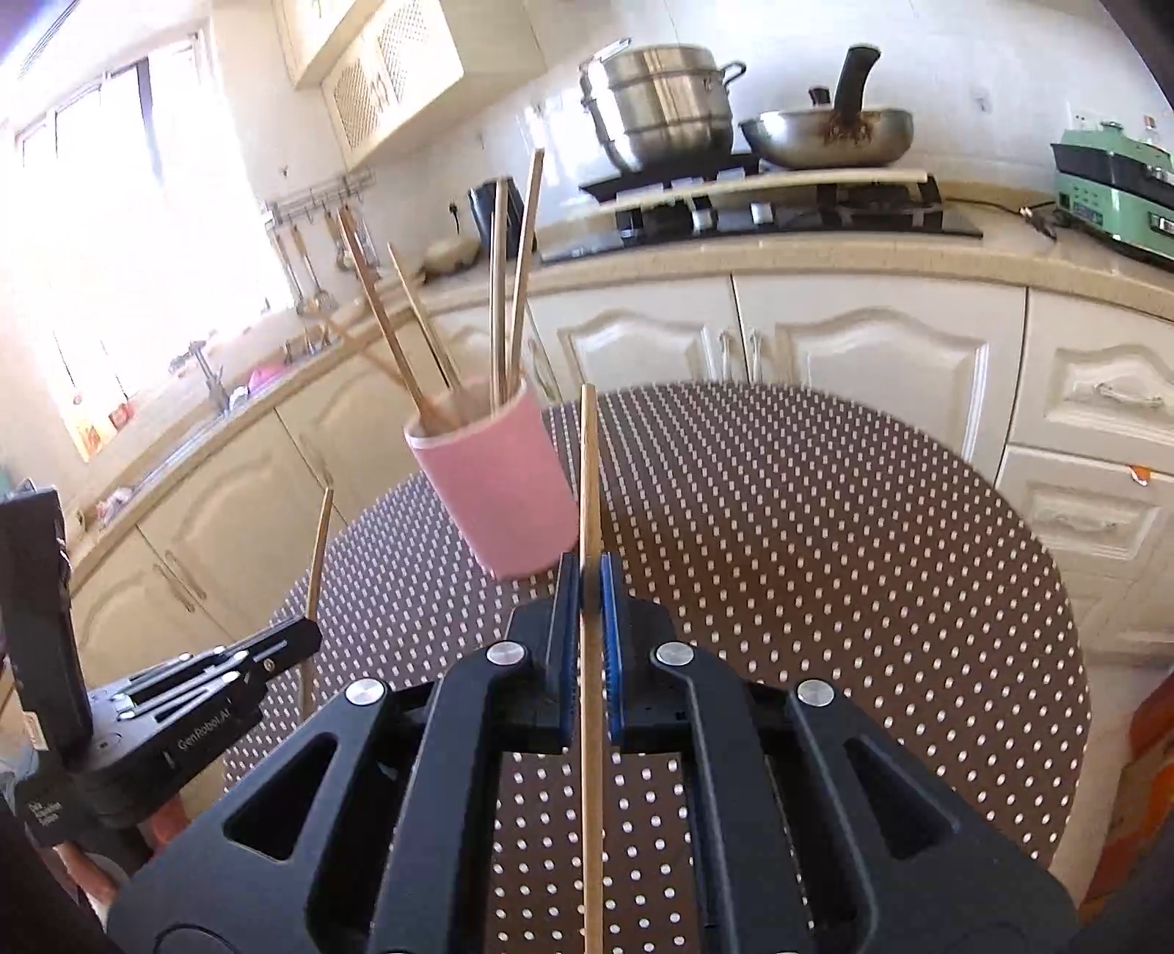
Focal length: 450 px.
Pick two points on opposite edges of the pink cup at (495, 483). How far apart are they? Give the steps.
True size ~ 7.6 cm
Edge pixels: (448, 511), (554, 449)
Apparent size = sqrt((554 - 448)**2 + (511 - 449)**2) = 123 px
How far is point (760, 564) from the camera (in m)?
0.241
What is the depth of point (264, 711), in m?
0.227
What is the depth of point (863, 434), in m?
0.300
